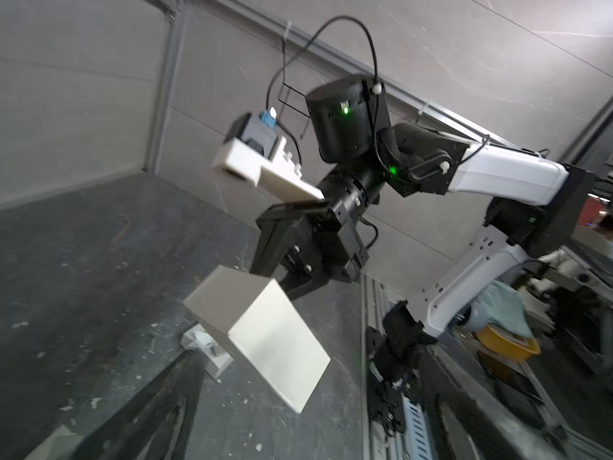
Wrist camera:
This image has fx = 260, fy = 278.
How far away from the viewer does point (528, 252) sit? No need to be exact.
37cm
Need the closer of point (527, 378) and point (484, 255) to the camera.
point (484, 255)
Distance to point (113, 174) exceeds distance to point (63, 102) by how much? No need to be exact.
17cm
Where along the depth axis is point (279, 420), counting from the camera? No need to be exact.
38cm
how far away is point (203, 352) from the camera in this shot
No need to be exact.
39cm
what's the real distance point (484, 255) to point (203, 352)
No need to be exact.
45cm
